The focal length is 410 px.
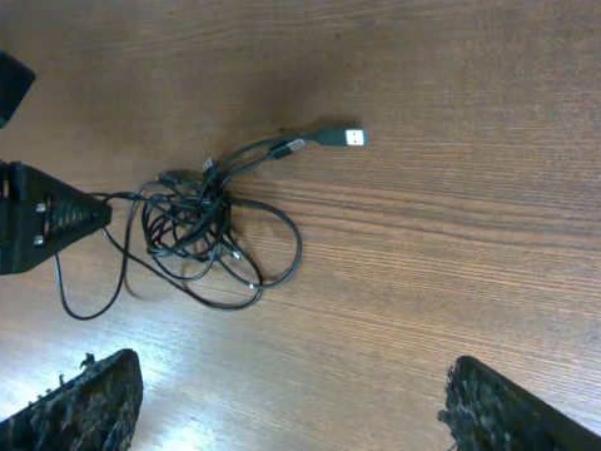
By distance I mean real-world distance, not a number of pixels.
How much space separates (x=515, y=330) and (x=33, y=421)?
28.5 cm

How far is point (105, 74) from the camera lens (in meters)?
0.465

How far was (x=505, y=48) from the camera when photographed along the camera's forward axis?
0.287 m

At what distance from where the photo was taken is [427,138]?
306mm

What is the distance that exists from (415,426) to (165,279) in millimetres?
259

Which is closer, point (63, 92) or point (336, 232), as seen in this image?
point (336, 232)

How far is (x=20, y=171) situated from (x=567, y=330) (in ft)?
1.159

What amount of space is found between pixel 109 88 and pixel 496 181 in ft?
1.365

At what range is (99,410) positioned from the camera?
2.95 inches

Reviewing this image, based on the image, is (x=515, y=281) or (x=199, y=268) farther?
(x=199, y=268)

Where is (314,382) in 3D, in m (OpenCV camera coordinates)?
(0.012, 0.129, 0.332)

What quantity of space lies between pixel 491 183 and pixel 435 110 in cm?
6.9

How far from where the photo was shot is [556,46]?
274mm

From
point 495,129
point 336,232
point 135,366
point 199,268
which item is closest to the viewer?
point 135,366

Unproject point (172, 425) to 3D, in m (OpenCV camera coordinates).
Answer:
(-0.125, 0.194, 0.393)

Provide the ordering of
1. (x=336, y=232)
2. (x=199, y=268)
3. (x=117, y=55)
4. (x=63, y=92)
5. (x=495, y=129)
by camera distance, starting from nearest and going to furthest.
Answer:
(x=495, y=129) → (x=336, y=232) → (x=199, y=268) → (x=117, y=55) → (x=63, y=92)

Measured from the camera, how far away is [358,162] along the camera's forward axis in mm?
328

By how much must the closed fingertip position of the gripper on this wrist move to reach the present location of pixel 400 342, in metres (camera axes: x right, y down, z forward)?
(0.075, 0.053, 0.210)

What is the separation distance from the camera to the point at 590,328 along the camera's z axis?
0.256m

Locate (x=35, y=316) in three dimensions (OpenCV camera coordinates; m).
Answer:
(-0.322, 0.110, 0.490)

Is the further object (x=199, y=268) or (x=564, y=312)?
(x=199, y=268)

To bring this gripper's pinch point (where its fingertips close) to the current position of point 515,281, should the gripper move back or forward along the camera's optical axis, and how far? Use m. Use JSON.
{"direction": "forward", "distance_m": 0.180}

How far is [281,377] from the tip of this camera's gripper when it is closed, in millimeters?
268

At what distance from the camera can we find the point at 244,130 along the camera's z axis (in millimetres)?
377

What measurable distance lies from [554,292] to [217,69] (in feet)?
1.122

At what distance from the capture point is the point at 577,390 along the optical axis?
0.256m

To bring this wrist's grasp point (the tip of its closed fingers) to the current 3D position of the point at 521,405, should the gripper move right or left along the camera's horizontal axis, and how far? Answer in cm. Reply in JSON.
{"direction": "right", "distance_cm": 3.8}
